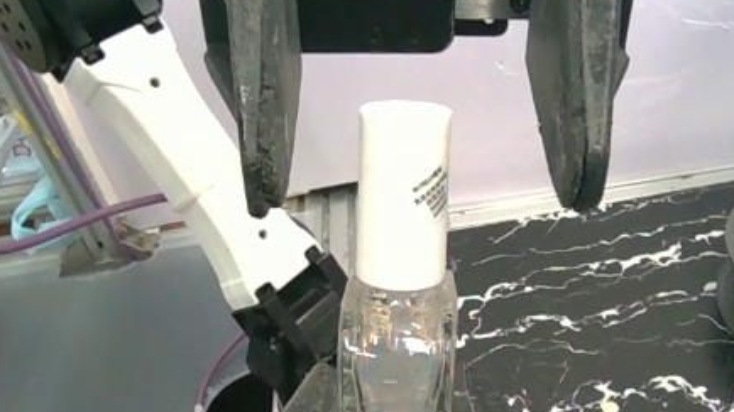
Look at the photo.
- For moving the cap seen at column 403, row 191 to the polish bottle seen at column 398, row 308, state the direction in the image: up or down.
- down
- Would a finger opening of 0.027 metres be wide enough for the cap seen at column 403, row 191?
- yes
